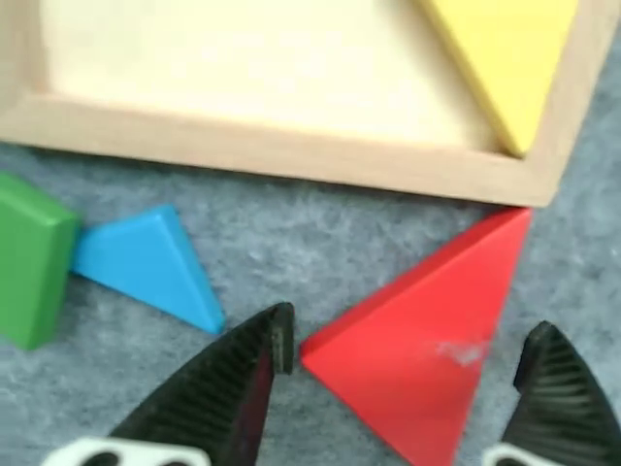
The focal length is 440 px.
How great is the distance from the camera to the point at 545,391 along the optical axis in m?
0.087

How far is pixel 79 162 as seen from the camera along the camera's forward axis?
0.102 metres

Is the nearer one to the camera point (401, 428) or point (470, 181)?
point (470, 181)

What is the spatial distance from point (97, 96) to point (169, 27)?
21mm

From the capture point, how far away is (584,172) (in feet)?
0.335

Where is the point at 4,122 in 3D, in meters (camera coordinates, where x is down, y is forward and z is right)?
(-0.023, 0.089, -0.065)

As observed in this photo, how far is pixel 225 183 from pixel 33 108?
1.60 inches

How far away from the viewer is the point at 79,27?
8.8 centimetres

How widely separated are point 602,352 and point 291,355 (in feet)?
0.285

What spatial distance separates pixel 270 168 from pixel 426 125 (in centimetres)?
3.5

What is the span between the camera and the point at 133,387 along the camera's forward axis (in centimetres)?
12.9

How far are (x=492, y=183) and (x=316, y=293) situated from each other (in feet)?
0.167

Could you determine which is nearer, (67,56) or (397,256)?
(67,56)

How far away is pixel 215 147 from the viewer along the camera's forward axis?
0.091 metres

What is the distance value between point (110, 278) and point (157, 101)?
0.043 m

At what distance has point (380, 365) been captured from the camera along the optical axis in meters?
0.111

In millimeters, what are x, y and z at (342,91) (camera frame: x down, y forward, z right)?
(-30, 93, 4)

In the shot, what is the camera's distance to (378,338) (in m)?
0.108

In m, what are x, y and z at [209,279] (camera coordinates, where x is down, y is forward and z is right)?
(0.012, 0.114, -0.029)

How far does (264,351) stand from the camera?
10.1 centimetres

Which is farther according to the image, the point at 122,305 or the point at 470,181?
the point at 122,305
